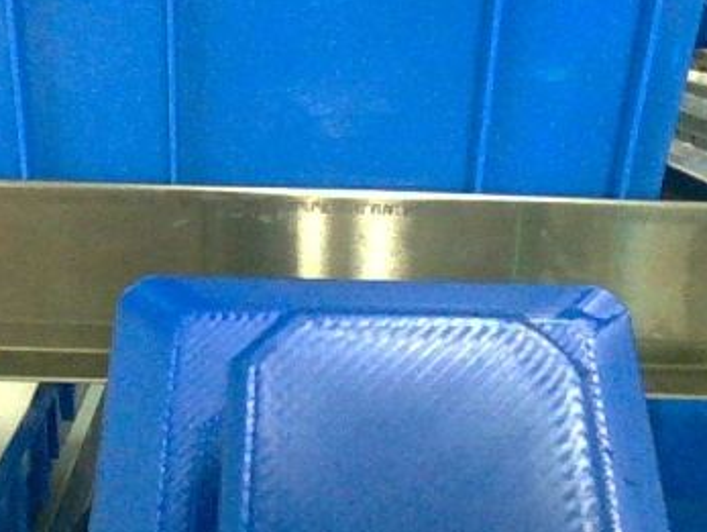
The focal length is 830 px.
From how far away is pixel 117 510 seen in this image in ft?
0.205

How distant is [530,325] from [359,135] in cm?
30.5

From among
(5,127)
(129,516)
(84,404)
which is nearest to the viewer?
(129,516)

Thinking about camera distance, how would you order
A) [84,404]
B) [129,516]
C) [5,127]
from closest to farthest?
[129,516]
[5,127]
[84,404]

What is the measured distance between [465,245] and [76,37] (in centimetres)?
18.9

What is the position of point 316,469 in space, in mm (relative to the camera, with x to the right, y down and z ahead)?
(-3, 16, 62)

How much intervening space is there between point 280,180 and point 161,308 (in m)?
0.310

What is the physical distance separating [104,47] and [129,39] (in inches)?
0.45

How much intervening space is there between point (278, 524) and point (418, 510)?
11 mm

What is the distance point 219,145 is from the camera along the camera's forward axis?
0.364 m

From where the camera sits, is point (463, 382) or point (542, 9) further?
point (542, 9)

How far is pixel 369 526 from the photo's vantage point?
6.1 centimetres

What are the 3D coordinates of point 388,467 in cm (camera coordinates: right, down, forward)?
(0.3, 1.6, 6.3)

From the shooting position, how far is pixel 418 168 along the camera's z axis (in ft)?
1.241

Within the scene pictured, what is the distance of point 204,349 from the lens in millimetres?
66

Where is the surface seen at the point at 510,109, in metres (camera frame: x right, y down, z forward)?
(0.067, -0.068, 0.372)

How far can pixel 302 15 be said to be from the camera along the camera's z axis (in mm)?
348

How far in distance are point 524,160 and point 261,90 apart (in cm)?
12.2

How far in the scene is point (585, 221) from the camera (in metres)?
0.366

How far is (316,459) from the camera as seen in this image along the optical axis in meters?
0.063

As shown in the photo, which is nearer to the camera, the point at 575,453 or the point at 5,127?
the point at 575,453

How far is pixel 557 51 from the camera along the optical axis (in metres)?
0.365

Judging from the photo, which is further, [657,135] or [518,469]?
[657,135]
